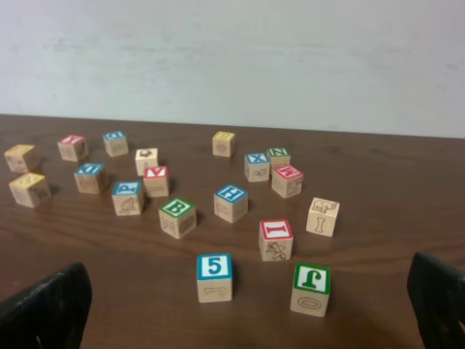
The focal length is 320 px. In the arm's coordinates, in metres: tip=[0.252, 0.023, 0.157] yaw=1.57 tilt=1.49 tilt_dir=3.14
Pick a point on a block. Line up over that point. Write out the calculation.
Block: at (213, 268)
Where the gripper would land: below the image
Gap right in the image ≈ -0.025 m
Gap up in the image ≈ 0.134 m
Image right, in the arm's axes = (cos(yaw), sin(yaw)) = (cos(1.57), sin(1.57)) = (0.001, 1.000)
Image up, in the arm's axes = (-sin(yaw), cos(yaw)) = (-1.000, 0.001)
Move = gap right · image right + gap up · image up = -0.025 · (0.001, 1.000) + 0.134 · (-1.000, 0.001) = (-0.134, -0.025) m
Goal = tip + move = (0.252, 0.023) + (-0.134, -0.025) = (0.118, -0.002) m
Length of the move = √((-0.134)² + (-0.025)²) = 0.136 m
Already lined up (within 0.02 m)? 0.136 ≥ 0.02, so no
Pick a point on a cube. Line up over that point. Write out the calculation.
Cube: at (231, 195)
Where the gripper would land: below the image
Gap right in the image ≈ -0.014 m
Gap up in the image ≈ 0.245 m
Image right, in the arm's axes = (cos(yaw), sin(yaw)) = (cos(1.57), sin(1.57)) = (0.001, 1.000)
Image up, in the arm's axes = (-sin(yaw), cos(yaw)) = (-1.000, 0.001)
Move = gap right · image right + gap up · image up = -0.014 · (0.001, 1.000) + 0.245 · (-1.000, 0.001) = (-0.245, -0.014) m
Goal = tip + move = (0.252, 0.023) + (-0.245, -0.014) = (0.007, 0.009) m
Length of the move = √((-0.245)² + (-0.014)²) = 0.245 m
Already lined up (within 0.02 m)? 0.245 ≥ 0.02, so no
